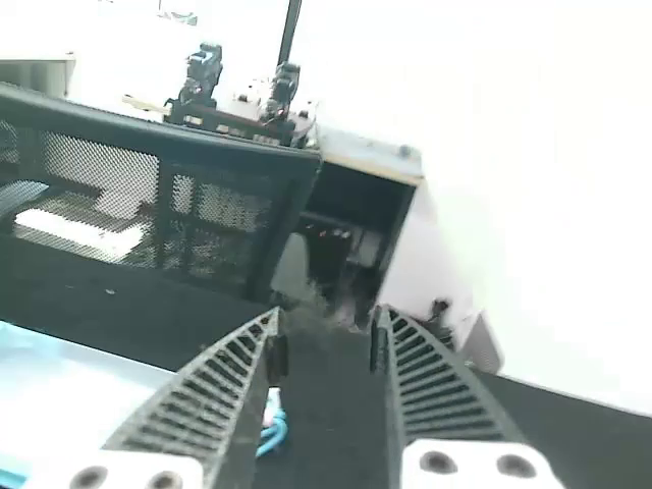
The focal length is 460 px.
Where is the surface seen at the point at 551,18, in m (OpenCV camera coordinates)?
(0.560, -0.580, 1.182)

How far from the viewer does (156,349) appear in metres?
0.440

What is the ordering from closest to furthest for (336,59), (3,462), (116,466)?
(116,466), (3,462), (336,59)

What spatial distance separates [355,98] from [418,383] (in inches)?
59.02

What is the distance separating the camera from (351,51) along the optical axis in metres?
1.445

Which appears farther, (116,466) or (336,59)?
(336,59)

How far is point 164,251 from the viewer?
568mm

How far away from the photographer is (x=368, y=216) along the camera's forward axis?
1.446m

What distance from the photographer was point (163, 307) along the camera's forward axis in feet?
1.632

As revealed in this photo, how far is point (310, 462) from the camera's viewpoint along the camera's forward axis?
1.217 ft

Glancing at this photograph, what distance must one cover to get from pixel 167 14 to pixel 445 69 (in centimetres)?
101.8

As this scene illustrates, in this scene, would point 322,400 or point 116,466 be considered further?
point 322,400

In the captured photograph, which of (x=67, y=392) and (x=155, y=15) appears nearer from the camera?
(x=67, y=392)

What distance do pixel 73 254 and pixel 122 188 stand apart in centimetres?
10.6

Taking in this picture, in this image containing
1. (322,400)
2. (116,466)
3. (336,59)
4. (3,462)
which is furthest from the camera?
(336,59)

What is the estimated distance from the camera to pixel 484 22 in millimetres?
1309

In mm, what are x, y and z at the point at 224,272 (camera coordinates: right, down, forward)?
(-141, 36, 593)

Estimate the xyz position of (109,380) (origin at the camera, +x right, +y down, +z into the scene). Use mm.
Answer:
(-193, 117, 397)

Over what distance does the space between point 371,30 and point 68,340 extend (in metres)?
1.286

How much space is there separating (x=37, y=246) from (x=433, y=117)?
1.185 m

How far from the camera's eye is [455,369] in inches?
3.92

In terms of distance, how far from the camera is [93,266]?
1.749ft

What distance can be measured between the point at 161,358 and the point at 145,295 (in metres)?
0.101
